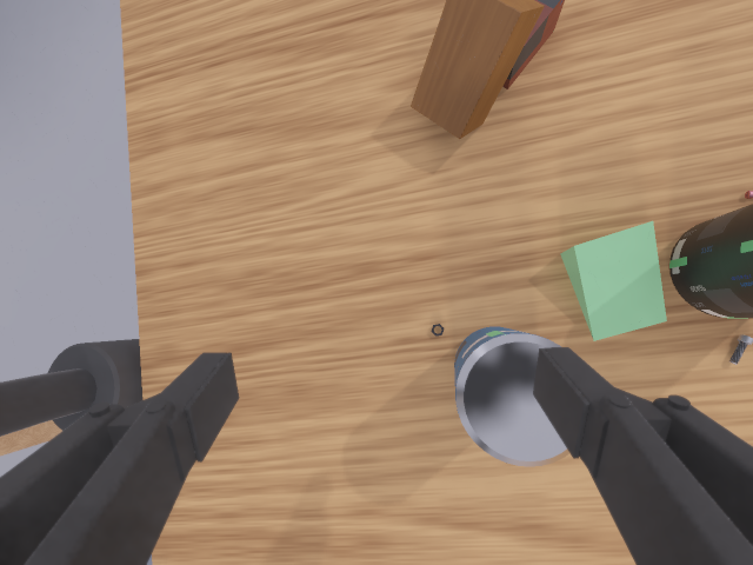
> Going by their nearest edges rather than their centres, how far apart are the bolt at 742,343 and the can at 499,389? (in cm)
12.9
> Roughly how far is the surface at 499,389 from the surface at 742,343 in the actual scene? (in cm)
21.6
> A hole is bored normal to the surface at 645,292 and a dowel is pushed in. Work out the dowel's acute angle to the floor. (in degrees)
65
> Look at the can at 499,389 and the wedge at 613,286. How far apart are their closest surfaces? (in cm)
4.5
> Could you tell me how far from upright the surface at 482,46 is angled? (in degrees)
41
